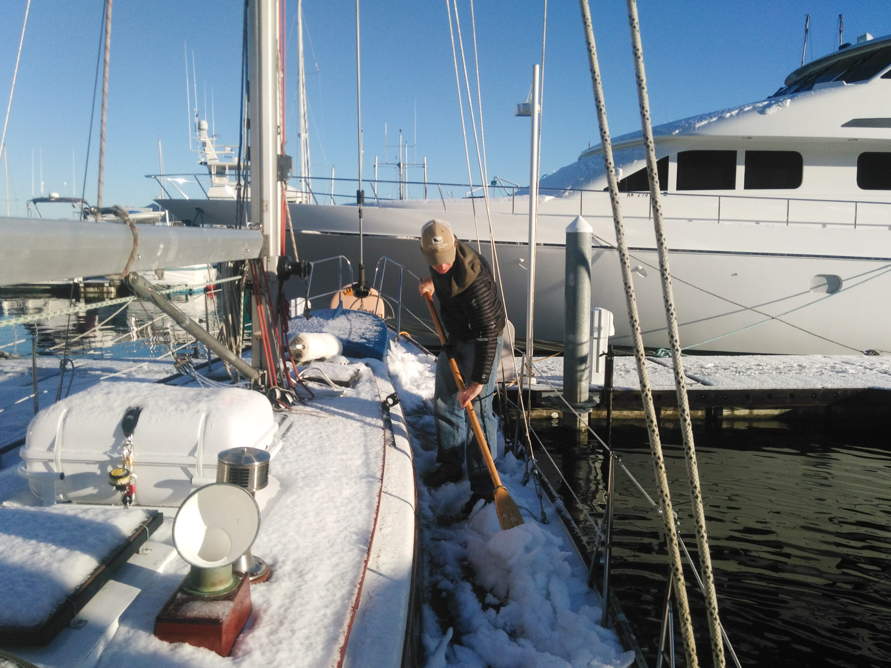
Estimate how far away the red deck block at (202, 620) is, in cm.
150.8
